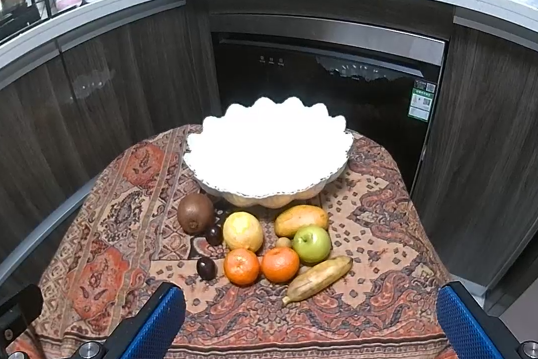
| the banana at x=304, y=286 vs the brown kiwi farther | The brown kiwi. |
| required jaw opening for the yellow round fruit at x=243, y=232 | 0.053 metres. |
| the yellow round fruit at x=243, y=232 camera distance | 0.389 metres. |
